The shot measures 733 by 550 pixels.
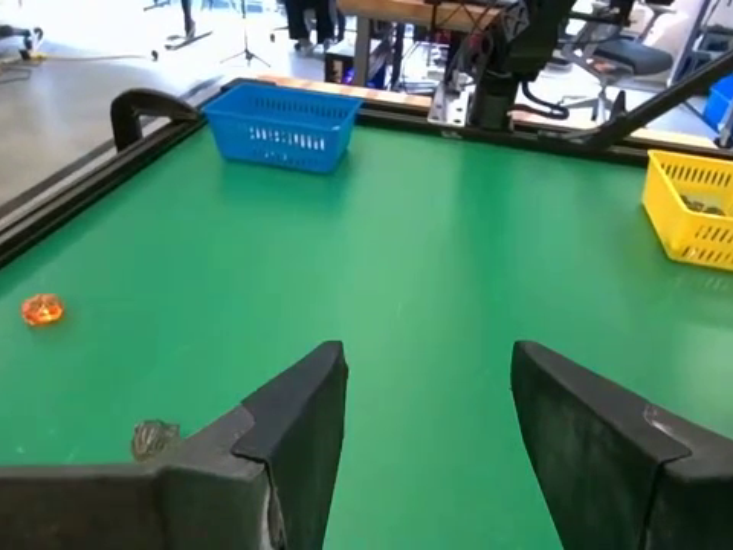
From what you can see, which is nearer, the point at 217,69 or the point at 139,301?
the point at 139,301

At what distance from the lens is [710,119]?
327.3 centimetres

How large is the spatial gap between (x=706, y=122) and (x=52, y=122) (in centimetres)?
404.4

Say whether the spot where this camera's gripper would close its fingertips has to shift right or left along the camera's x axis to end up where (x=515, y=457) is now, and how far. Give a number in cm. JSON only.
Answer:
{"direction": "right", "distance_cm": 6.7}

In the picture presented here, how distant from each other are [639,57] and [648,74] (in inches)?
5.13

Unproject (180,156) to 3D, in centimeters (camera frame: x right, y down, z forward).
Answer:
(-20.6, -13.2, 55.7)

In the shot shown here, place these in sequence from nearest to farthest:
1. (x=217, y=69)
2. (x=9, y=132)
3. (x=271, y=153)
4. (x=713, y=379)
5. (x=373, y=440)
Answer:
(x=373, y=440) < (x=713, y=379) < (x=271, y=153) < (x=9, y=132) < (x=217, y=69)

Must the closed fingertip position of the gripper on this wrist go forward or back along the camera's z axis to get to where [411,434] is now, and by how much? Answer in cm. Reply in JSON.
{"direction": "forward", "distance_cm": 16.5}

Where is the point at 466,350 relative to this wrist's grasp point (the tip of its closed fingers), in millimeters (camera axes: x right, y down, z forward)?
(55, 32, 228)

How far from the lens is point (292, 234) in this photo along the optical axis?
446 millimetres

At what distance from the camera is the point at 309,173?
0.548 meters

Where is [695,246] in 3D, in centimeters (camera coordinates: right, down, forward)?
(30.5, -2.6, 44.5)

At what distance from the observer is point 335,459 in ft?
0.303

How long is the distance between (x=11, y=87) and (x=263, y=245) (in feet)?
11.093

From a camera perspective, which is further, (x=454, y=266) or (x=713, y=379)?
(x=454, y=266)

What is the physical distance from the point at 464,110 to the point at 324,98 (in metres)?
0.213

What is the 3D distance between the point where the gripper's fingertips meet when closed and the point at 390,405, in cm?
19.1

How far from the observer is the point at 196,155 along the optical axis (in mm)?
564

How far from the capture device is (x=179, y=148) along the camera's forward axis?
0.575 metres

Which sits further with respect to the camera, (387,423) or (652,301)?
(652,301)

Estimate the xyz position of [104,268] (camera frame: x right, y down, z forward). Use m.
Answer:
(-0.201, -0.005, 0.385)

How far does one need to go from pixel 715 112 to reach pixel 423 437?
395.9 centimetres

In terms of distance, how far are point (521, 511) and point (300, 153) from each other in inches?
16.41

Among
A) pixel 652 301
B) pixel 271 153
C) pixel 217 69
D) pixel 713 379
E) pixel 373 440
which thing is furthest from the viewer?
pixel 217 69

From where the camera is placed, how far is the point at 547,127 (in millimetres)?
674

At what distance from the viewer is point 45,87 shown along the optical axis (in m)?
2.990

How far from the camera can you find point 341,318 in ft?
1.168
